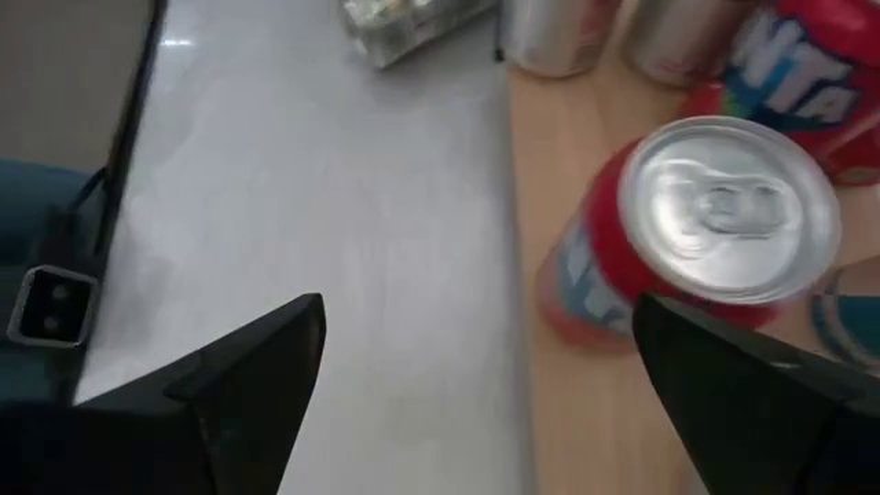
* **the silver Diet Coke can at column 557, row 28 position wrt fingertips (centimetres; count left and down and forward as positive):** -5.2, -8.2, 15.9
* **the red canned beverage at column 704, row 227 horizontal side vs hand:** right
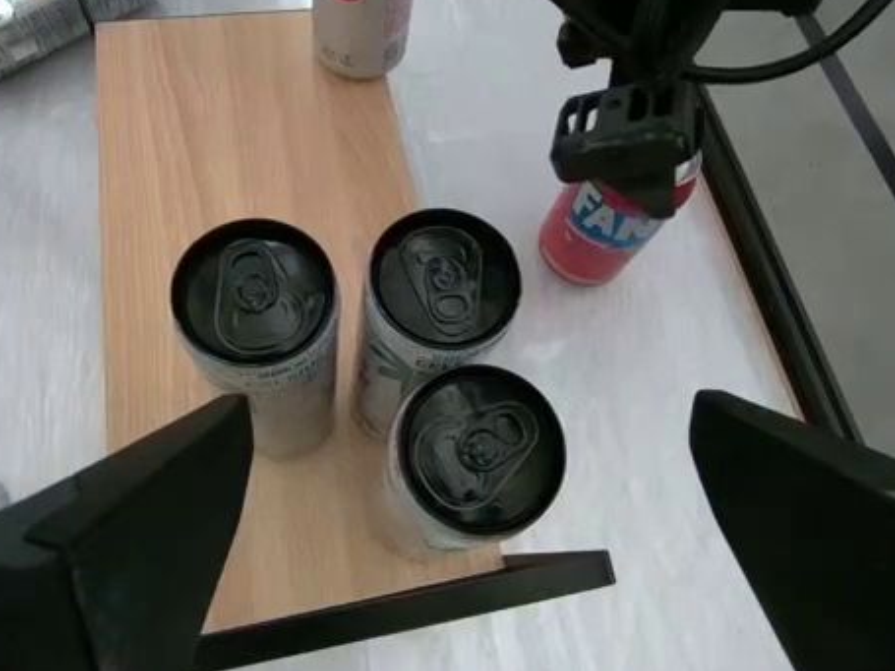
* **the black-topped can at column 252, row 278 horizontal side vs hand:** left
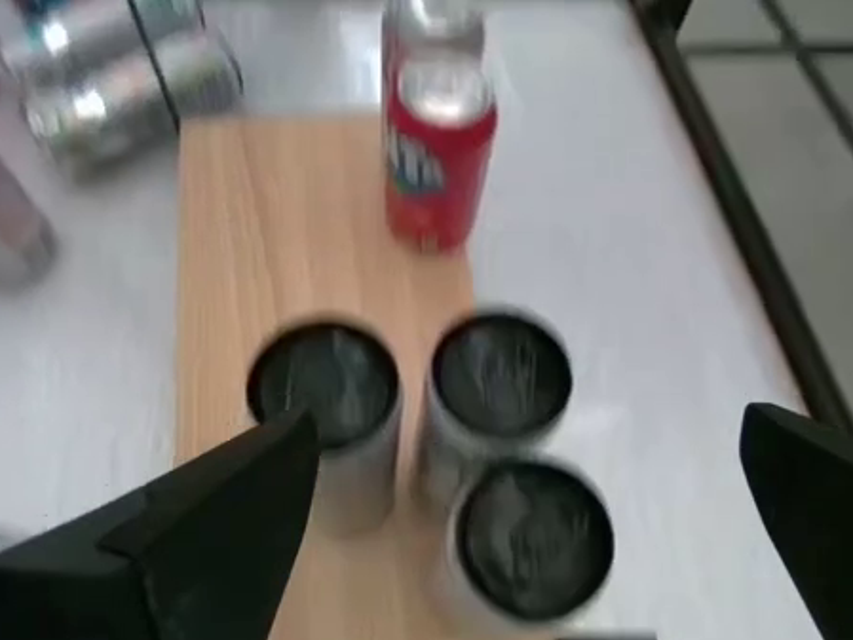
* **the red Fanta can at column 441, row 116 horizontal side vs hand:** left
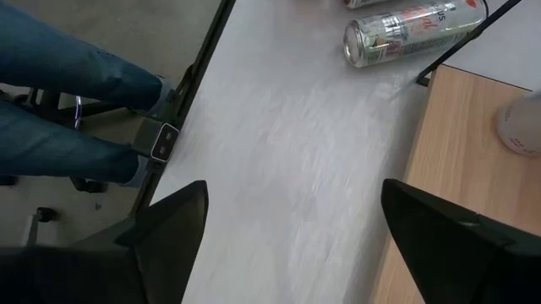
* **the silver can at column 387, row 36 horizontal side vs hand:** right
